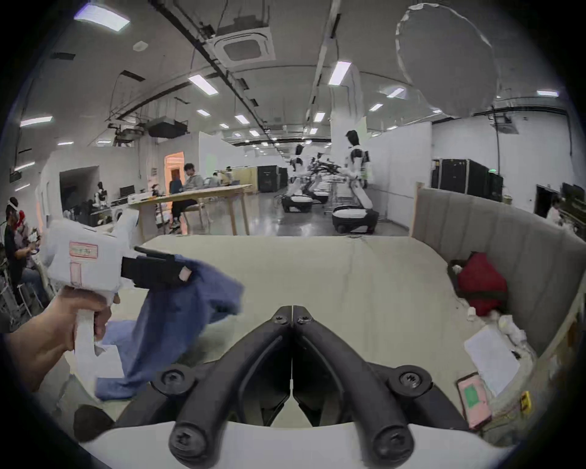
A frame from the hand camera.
Roughly how far is the point at 386,248 from the point at 360,165 in the actual scene?
approximately 168.7 centimeters
please estimate depth for the point at 402,325
approximately 37.5 centimeters
Could you check if the point at 440,292 is closer to the camera than 100 centimeters? Write 1 for yes and 0 for no.
1
Out of the point at 386,248 and the point at 179,186, which is closer in?
the point at 386,248
Where along the depth axis is the point at 331,321, counting from the camera?
approximately 43.2 centimeters
how far is it the point at 179,186 to the point at 440,292
approximately 307.4 centimeters
